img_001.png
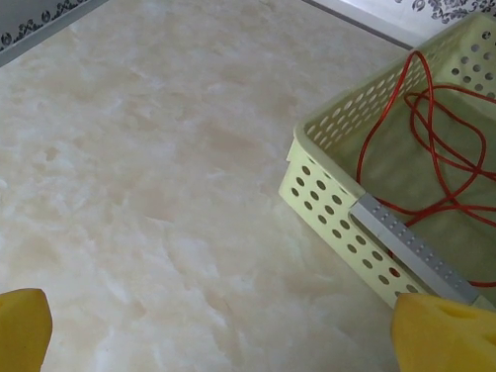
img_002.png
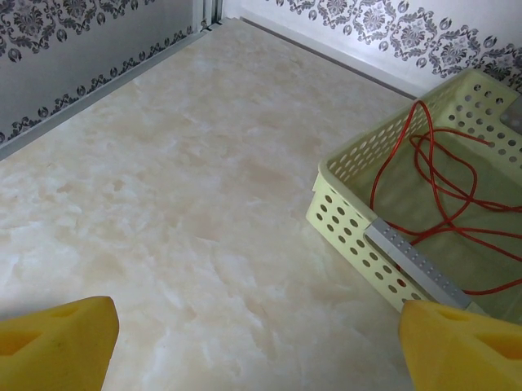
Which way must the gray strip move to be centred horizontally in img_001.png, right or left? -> Left
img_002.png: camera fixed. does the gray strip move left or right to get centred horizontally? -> Left
